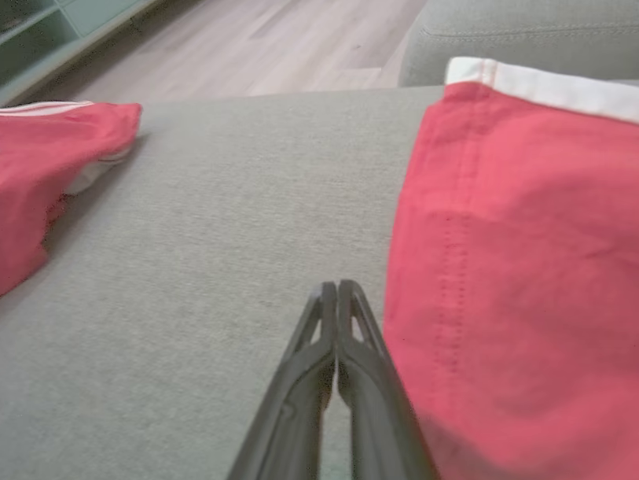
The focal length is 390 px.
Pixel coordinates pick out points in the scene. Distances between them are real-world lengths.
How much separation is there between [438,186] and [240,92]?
135.0cm

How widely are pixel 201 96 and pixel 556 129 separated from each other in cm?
147.5

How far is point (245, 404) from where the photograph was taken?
157 mm

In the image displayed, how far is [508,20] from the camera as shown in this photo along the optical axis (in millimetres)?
417

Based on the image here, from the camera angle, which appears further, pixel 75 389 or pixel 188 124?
pixel 188 124

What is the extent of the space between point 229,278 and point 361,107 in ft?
0.60

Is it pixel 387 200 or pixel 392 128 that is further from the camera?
pixel 392 128

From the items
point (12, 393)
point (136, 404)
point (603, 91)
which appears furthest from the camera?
point (12, 393)

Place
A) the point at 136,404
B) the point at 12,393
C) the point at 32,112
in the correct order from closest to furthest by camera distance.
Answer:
the point at 136,404 < the point at 12,393 < the point at 32,112

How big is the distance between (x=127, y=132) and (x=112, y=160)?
1.19 inches

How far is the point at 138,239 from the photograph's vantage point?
0.26m

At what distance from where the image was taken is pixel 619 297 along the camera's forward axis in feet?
0.33

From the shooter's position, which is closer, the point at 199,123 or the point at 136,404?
the point at 136,404

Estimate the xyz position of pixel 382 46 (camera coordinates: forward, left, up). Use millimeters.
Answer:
(1270, -203, 621)

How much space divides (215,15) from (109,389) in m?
2.36

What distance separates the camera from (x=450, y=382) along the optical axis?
105 mm

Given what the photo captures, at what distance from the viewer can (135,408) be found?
174 millimetres

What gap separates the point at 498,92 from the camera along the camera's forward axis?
0.15m

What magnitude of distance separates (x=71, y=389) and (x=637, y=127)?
270mm

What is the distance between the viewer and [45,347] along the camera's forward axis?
0.22 metres

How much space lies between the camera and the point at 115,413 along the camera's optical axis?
6.93 inches

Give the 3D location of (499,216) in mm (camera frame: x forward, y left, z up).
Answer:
(115, -54, 7)

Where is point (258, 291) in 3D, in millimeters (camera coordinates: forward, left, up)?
(196, 31, -26)
